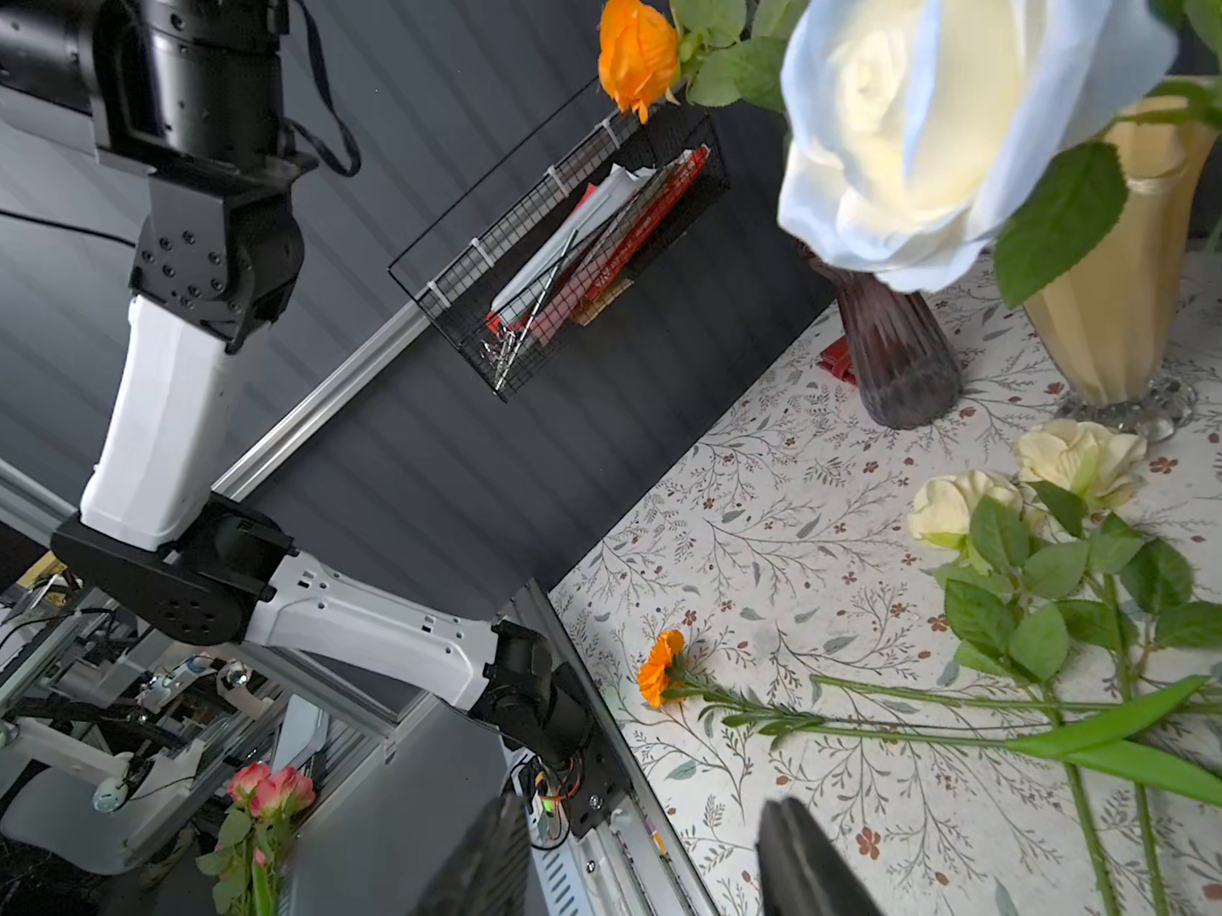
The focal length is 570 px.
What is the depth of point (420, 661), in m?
0.503
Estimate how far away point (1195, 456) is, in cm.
43.4
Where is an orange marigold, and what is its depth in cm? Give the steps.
Position in the image: (635, 33)
Edges: (599, 61), (679, 61)
Size in pixels = 679 - 599 = 80 px
Physical size ≈ 5.5 cm
Distance = focal length × physical size / size in pixels = 570 × 5.5 / 80 = 39.2 cm
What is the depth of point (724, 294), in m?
0.883
